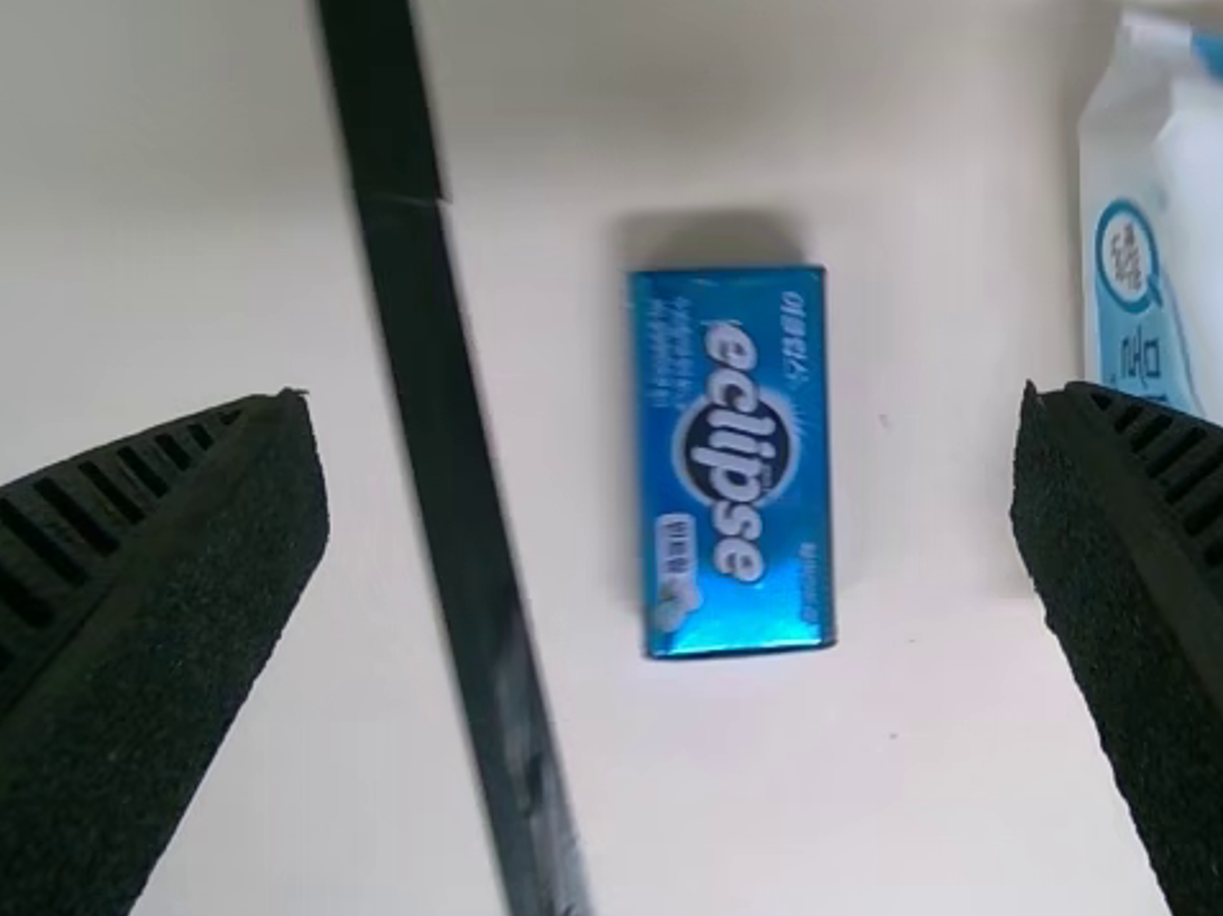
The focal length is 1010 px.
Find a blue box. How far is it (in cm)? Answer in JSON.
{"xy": [730, 339], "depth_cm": 19.0}
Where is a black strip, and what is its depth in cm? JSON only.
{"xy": [367, 26], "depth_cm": 20.4}
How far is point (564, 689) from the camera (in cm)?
21.7
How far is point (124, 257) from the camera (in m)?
0.20
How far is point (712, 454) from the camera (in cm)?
19.0
